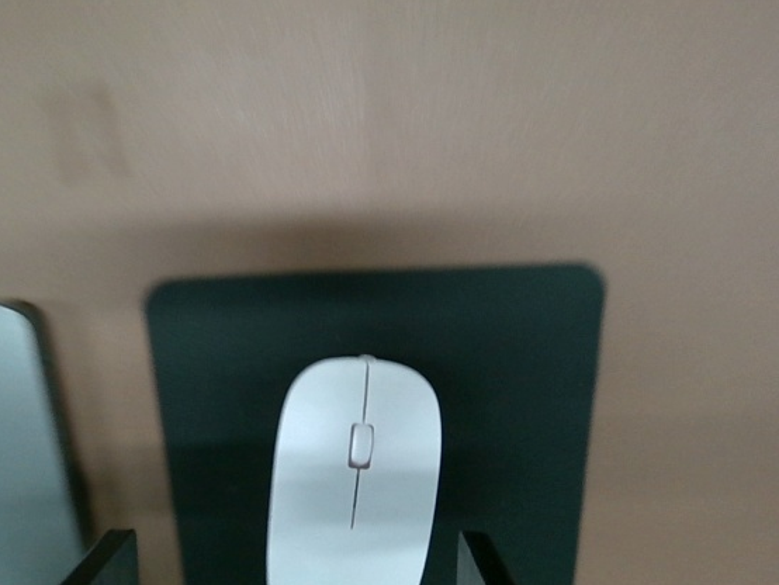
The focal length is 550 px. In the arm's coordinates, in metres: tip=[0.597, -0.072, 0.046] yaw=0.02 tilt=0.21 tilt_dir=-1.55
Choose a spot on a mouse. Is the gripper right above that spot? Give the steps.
Mouse: at (359, 436)
Spot straight below the gripper: (305, 476)
Offset right in the image ≈ 0.020 m
Offset up in the image ≈ 0.014 m
Image right, in the arm's axes = (cos(yaw), sin(yaw)) = (cos(0.02), sin(0.02)) = (1.000, 0.020)
Image up, in the arm's axes = (-sin(yaw), cos(yaw)) = (-0.020, 1.000)
Move = offset right × image right + offset up × image up = 0.020 × (1.000, 0.020) + 0.014 × (-0.020, 1.000) = (0.020, 0.014) m
Target = tip + move = (0.597, -0.072) + (0.020, 0.014) = (0.617, -0.058) m
Distance to move = √(0.020² + 0.014²) = 0.024 m
Lined up (within 0.02 m)? 0.024 ≥ 0.02, so no
